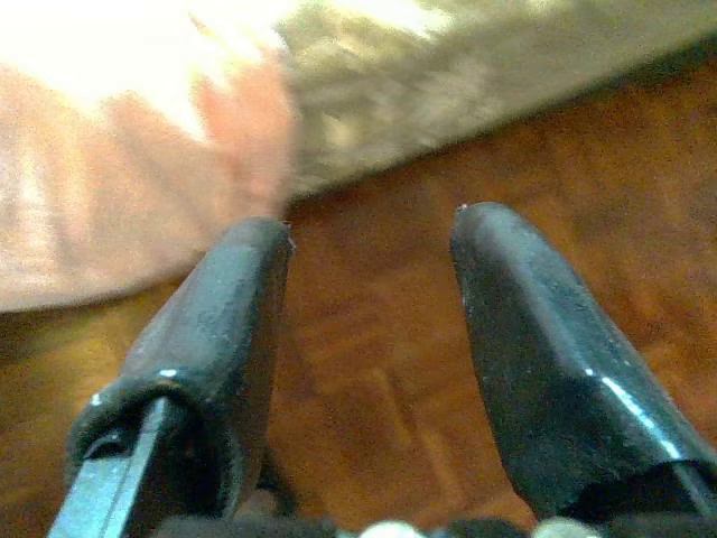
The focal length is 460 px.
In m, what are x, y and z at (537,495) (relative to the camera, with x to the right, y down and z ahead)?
(0.026, 0.033, 0.064)

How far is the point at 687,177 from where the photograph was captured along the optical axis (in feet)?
2.94

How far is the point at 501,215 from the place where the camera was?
8.4 cm

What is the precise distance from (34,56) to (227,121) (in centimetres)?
10.7

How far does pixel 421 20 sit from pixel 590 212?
68.8 cm

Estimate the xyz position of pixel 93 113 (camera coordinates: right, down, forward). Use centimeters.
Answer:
(-14.4, -8.3, 24.7)

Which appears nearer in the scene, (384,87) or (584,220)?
(384,87)

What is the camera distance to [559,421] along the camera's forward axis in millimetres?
59

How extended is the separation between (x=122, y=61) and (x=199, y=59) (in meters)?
0.04

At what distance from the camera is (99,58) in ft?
0.78

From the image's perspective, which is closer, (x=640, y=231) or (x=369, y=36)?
(x=369, y=36)

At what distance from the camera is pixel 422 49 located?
35.8 cm

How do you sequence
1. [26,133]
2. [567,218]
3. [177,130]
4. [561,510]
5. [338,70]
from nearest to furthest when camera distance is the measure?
[561,510]
[26,133]
[177,130]
[338,70]
[567,218]

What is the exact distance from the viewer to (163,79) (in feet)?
0.84

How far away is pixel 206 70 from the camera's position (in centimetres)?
26.8

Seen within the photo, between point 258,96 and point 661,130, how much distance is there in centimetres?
91.5

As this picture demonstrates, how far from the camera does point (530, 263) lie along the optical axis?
6.8 cm

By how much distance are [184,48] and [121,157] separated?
0.249ft

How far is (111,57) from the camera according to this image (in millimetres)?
242

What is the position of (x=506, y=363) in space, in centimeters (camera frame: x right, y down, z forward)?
(2.3, 1.5, 6.8)

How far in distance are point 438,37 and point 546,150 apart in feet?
1.96

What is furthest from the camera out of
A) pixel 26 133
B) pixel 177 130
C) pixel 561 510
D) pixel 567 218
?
pixel 567 218

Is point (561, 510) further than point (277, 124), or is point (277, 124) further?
point (277, 124)
